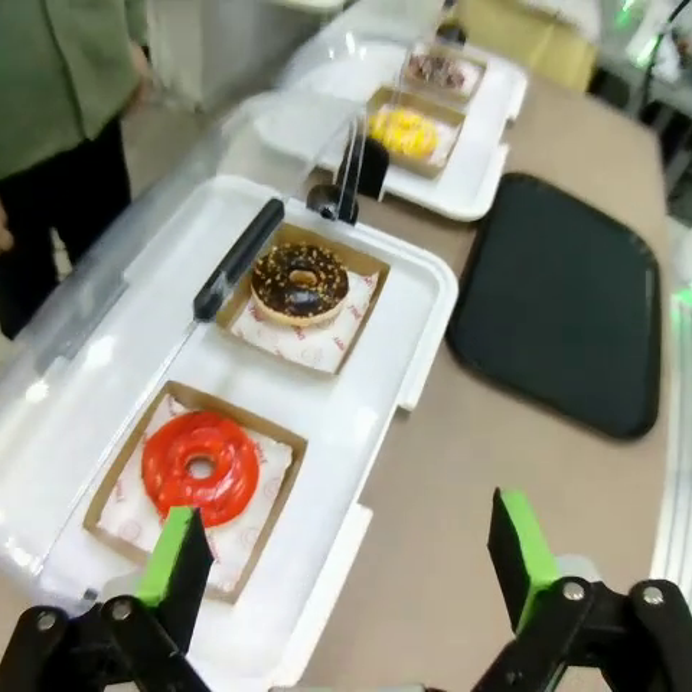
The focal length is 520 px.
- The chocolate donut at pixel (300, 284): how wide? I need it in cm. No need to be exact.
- 9 cm
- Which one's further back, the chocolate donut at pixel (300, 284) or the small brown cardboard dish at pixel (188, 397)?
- the chocolate donut
